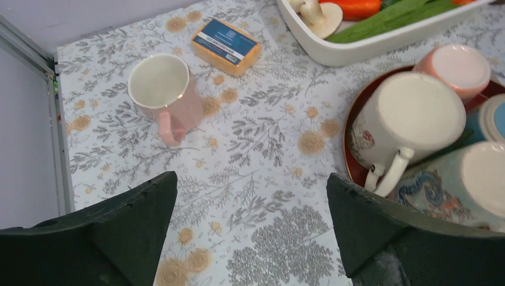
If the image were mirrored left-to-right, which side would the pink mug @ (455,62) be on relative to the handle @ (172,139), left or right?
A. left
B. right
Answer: A
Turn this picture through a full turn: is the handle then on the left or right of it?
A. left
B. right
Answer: A
